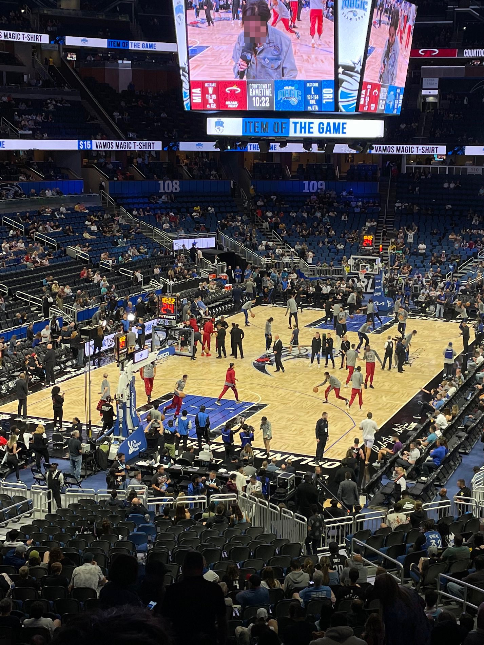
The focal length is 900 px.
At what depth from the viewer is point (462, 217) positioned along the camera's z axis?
173 ft

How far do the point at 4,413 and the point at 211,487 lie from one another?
8694 mm

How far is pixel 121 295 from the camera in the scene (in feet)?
127

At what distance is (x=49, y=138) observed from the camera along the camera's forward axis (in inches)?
1953

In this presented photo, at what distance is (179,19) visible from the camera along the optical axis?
24702 mm

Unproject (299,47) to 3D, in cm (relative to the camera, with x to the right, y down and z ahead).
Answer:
(150, -714, 2326)

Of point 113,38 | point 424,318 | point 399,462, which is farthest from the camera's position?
point 113,38

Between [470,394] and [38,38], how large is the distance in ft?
120

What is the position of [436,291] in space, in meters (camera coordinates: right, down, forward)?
(8.92, -1.40, 41.04)

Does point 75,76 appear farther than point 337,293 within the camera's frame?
Yes

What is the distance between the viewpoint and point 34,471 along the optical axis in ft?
66.9

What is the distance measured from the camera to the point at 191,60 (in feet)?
80.3

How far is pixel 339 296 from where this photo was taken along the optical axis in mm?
39462

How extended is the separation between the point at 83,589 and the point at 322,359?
2181cm

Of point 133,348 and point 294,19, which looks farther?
point 133,348

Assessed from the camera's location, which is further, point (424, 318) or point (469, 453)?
point (424, 318)

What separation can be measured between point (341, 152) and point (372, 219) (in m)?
6.76

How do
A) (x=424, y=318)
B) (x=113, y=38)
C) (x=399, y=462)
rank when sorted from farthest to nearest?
(x=113, y=38) → (x=424, y=318) → (x=399, y=462)

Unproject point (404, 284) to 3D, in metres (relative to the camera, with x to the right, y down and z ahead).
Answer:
(7.69, -1.80, 42.31)

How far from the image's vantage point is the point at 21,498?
1859cm

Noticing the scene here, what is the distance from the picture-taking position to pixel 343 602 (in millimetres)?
9897

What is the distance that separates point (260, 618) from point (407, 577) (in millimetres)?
3544

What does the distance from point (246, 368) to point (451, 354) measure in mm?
6878
